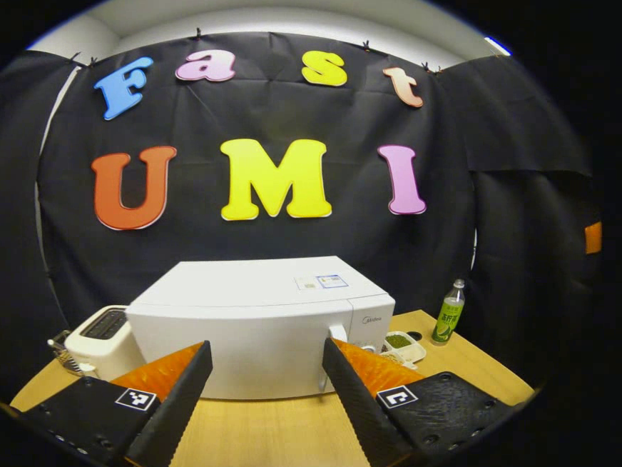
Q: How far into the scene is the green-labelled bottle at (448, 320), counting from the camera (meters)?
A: Roughly 0.466m
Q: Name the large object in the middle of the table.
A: a white microwave
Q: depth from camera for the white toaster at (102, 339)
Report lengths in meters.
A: Roughly 0.224m
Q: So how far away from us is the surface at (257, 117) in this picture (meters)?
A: Roughly 0.644m
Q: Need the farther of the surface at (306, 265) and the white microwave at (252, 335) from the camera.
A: The surface at (306, 265)
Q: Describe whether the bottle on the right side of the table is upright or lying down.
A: The bottle is standing upright.
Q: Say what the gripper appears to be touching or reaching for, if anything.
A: the microwave's door handle
